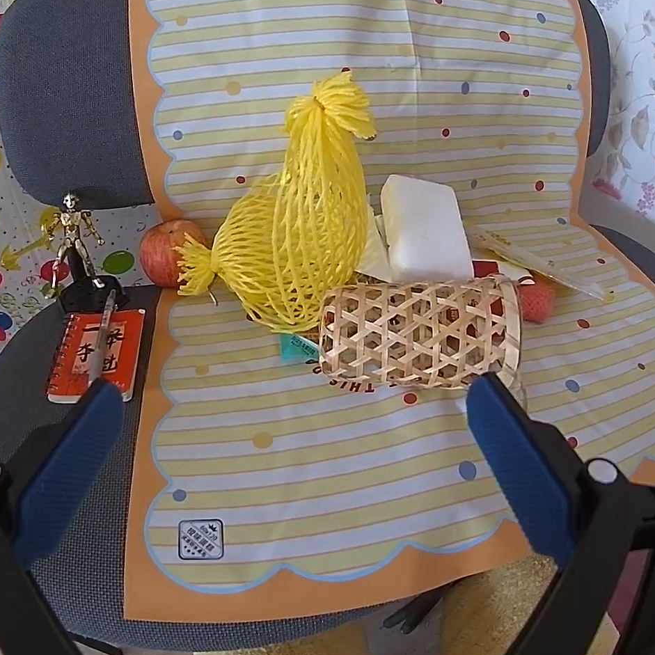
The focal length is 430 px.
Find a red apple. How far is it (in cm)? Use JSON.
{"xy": [170, 252], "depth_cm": 42.4}
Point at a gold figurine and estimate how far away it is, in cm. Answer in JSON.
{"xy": [76, 241], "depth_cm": 40.2}
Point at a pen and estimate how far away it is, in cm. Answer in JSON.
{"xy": [97, 353], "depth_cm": 34.2}
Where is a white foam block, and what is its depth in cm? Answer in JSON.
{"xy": [424, 231], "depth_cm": 35.6}
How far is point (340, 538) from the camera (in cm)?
22.6
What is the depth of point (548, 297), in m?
0.368
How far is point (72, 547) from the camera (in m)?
0.212
